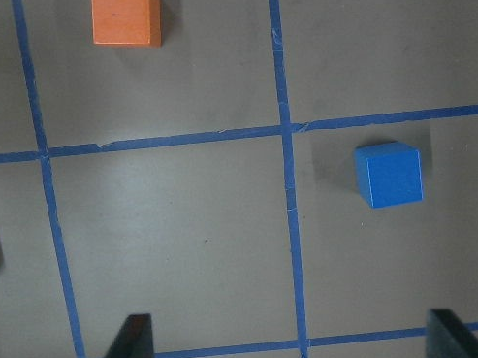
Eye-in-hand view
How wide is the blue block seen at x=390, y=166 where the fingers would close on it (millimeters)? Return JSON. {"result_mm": 58}
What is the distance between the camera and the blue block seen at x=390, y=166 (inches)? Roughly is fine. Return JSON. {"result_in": 16}
